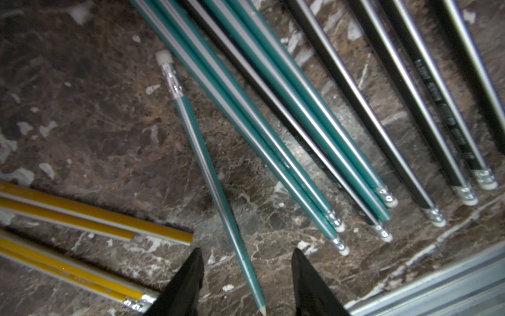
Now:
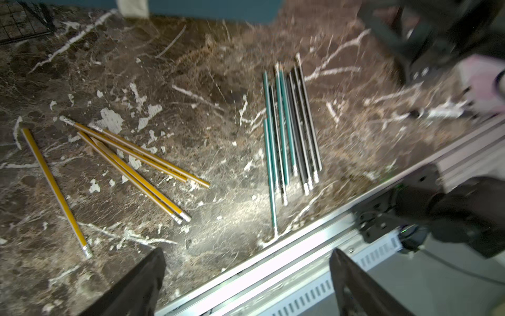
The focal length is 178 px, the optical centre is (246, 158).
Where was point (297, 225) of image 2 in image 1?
[400, 281]
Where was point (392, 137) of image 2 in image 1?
out of view
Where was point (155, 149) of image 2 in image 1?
[26, 174]
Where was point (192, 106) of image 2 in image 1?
[74, 14]
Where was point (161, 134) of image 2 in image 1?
[20, 131]
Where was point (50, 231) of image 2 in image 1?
out of view
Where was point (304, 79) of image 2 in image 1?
out of view
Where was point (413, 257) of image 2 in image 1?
out of view
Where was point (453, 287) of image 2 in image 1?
out of view
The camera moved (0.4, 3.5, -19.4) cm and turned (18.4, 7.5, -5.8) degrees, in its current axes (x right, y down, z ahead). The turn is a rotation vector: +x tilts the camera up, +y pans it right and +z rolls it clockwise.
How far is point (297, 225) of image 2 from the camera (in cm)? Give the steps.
In image 1: (400, 281)
Lens distortion: small, but non-square pixels can throw off triangulation
Depth ≈ 31.2 cm
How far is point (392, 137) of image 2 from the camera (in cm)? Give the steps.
In image 1: out of view, so can't triangulate
Depth ≈ 33.8 cm
